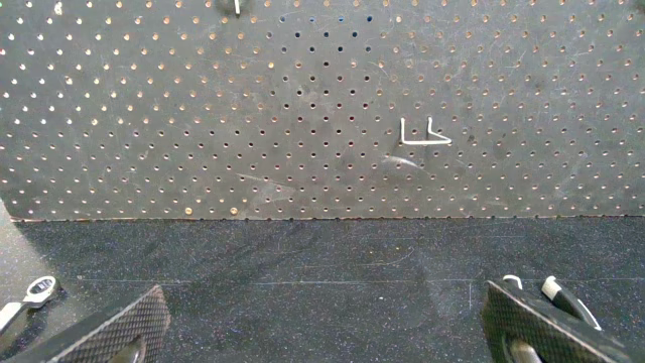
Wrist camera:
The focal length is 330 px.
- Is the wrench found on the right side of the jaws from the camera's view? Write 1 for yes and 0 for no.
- 0
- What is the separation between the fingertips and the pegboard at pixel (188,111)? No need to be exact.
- approximately 282 mm
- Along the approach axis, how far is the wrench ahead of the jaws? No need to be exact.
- approximately 134 mm
